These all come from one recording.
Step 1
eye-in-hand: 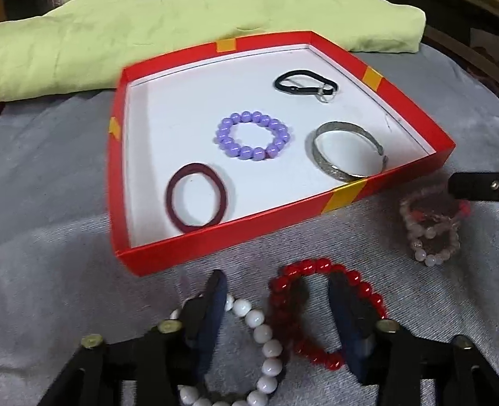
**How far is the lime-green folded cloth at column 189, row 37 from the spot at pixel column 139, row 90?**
roughly 0.096 m

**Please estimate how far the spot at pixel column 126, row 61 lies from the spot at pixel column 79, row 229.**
roughly 0.221 m

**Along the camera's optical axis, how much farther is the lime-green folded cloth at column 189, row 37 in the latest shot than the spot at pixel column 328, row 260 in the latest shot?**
roughly 0.145 m

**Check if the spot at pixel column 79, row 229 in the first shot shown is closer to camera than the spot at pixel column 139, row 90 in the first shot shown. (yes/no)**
yes

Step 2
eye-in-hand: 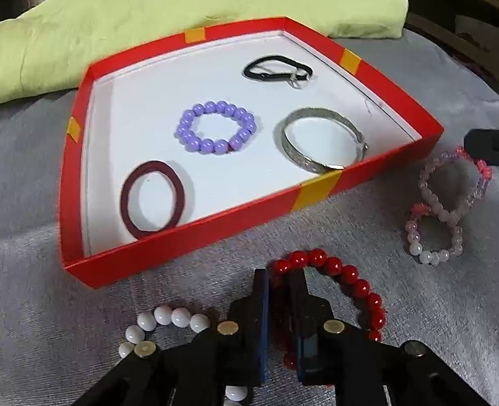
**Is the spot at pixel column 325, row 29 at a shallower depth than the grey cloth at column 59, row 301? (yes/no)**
no

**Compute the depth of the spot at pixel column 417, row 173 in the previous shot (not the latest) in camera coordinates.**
roughly 0.180 m

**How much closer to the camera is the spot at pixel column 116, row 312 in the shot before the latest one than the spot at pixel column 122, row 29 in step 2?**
0.114 m

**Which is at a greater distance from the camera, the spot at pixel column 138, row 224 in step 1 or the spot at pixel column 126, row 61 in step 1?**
the spot at pixel column 126, row 61 in step 1

